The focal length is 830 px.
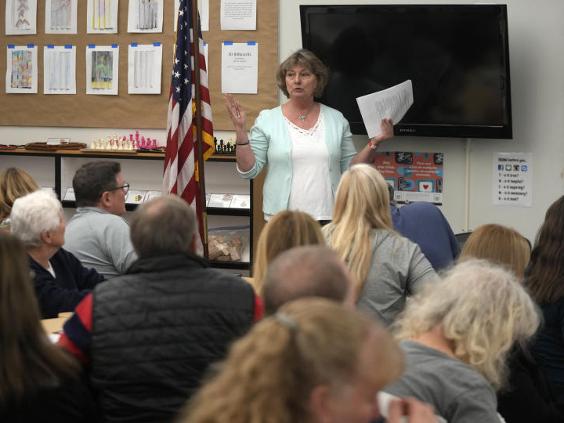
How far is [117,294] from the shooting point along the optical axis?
7.68 feet

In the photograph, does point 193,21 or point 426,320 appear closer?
point 426,320

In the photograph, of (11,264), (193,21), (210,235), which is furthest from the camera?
(210,235)

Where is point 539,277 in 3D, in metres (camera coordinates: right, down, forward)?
(1.05, 0.27, 3.40)

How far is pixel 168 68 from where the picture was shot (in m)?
6.59

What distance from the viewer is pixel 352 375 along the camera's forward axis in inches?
51.6

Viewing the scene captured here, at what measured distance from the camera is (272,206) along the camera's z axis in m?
5.47

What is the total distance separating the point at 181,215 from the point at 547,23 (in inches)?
158

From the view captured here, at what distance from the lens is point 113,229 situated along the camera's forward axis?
13.0ft

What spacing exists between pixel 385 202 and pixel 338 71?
2703 millimetres

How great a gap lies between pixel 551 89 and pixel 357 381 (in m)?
4.87

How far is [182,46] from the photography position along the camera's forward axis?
5.23 meters

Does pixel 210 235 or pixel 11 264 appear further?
pixel 210 235

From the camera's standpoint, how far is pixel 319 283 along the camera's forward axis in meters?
2.04

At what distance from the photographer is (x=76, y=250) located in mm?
3978

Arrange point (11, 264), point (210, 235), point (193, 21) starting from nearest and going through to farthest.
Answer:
point (11, 264)
point (193, 21)
point (210, 235)

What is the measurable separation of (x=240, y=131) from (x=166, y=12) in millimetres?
1842

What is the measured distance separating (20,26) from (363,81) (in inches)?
119

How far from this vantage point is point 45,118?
22.9ft

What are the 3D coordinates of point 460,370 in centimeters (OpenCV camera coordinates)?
(46, 40, 211)

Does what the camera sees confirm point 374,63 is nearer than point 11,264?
No

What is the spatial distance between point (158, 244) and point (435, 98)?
3710mm

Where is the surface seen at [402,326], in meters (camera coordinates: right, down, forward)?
(0.34, 0.33, 2.37)
